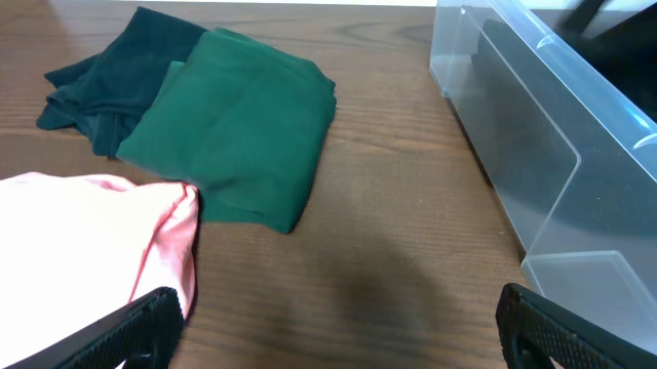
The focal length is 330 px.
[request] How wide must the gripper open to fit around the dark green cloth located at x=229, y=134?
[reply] Around 12.4 centimetres
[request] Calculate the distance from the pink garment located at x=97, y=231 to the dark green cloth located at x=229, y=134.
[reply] Around 10.2 centimetres
